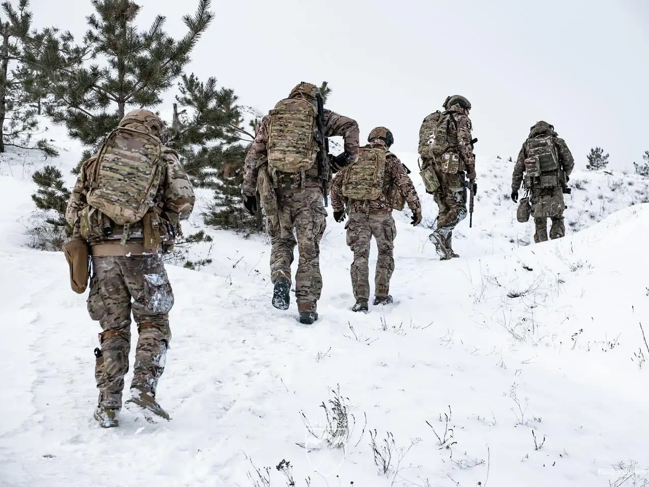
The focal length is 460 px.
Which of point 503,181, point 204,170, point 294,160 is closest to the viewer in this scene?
point 294,160

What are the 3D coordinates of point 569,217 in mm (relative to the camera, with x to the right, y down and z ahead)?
(7569, -796, 14227)

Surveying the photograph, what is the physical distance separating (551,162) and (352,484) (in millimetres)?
8009

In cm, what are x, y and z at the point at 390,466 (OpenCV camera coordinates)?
(38, 127, 262)

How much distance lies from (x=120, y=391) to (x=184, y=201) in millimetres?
1387

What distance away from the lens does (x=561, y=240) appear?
727 centimetres

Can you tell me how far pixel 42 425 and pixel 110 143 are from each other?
1921 mm

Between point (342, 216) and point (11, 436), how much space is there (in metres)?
4.99

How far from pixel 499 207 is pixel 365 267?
35.1 ft

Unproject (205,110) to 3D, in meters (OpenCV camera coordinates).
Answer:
(-2.29, -2.56, 8.87)

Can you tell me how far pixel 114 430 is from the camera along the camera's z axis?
9.88ft

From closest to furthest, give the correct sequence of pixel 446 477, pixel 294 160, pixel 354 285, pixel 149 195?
1. pixel 446 477
2. pixel 149 195
3. pixel 294 160
4. pixel 354 285

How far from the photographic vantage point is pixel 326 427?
3.00 metres

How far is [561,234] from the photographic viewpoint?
9178mm

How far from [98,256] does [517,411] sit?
10.6 ft

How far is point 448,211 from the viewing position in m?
8.82

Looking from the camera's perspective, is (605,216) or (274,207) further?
(605,216)

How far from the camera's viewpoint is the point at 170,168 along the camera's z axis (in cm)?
335

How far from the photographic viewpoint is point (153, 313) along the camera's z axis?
323 cm

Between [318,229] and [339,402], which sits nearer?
[339,402]

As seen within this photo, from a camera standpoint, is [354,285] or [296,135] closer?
[296,135]

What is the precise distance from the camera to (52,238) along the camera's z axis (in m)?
8.56
